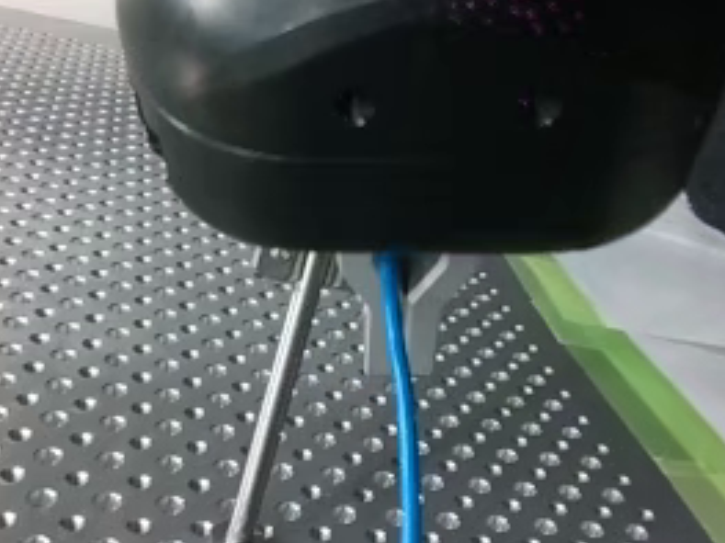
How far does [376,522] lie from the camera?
0.951 ft

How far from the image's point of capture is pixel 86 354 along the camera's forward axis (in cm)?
33.2

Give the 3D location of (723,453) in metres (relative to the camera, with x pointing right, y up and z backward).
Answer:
(0.169, -0.086, -0.396)

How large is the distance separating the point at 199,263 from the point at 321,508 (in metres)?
0.177

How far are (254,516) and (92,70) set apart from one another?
51.0 centimetres

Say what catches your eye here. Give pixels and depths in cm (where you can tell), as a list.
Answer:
- thin upright post (279,367): 22.7 cm
- blue cable (403,478)

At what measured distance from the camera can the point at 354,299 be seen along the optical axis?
43.7cm

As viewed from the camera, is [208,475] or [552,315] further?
[552,315]

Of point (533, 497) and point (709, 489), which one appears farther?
point (709, 489)

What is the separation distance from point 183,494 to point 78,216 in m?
0.210

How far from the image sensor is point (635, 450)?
377 mm

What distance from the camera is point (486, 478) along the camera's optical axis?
330mm

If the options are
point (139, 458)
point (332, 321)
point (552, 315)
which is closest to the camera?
point (139, 458)

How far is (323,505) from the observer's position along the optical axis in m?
0.290

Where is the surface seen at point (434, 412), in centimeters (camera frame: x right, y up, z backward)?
(3.1, -6.1, -36.1)

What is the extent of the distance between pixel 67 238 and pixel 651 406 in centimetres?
30.1

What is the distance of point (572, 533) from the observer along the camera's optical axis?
314 millimetres

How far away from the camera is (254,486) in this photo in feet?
0.801
